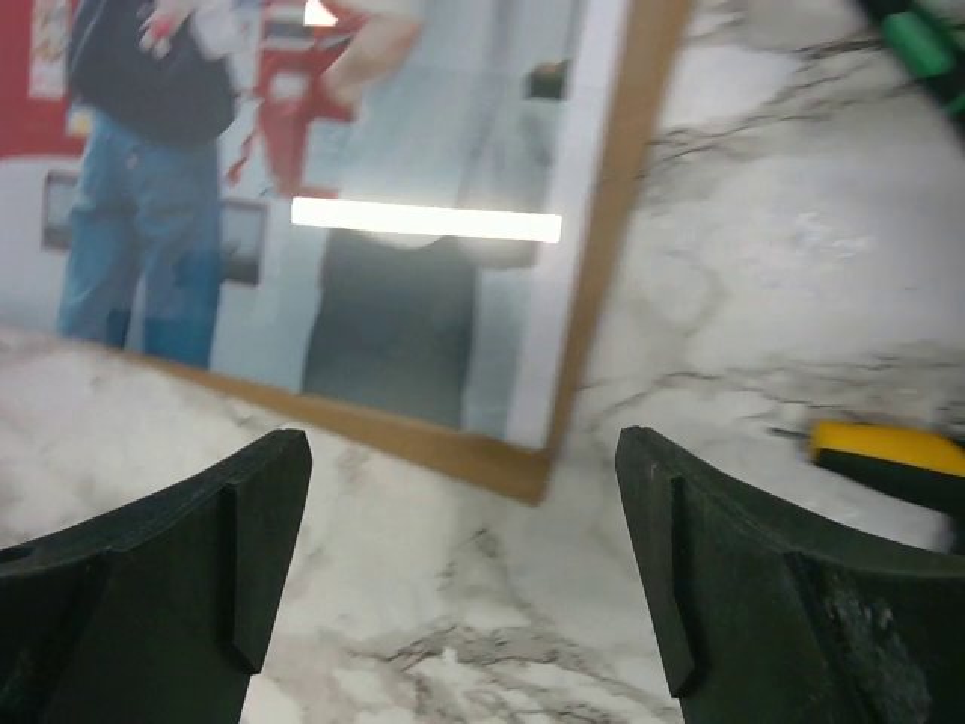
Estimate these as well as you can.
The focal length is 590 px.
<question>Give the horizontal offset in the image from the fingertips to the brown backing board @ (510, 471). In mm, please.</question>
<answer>right: 15 mm</answer>
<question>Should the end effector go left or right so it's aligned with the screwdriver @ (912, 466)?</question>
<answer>right</answer>
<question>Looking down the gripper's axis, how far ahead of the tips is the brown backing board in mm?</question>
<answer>approximately 28 mm</answer>
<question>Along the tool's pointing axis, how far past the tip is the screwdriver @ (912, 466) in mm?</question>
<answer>approximately 5 mm</answer>
